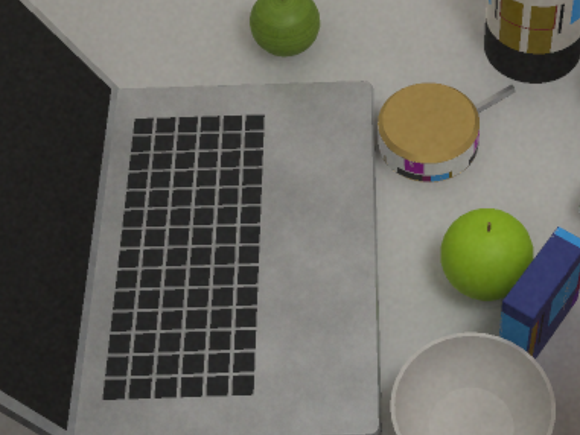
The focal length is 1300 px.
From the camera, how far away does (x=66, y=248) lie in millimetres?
1017

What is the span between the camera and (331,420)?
3.135 ft

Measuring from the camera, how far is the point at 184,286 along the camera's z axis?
1030mm

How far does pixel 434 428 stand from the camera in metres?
0.953

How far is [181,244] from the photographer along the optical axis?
105.1 centimetres

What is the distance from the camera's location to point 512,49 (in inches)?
43.46

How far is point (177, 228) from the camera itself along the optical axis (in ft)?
3.476
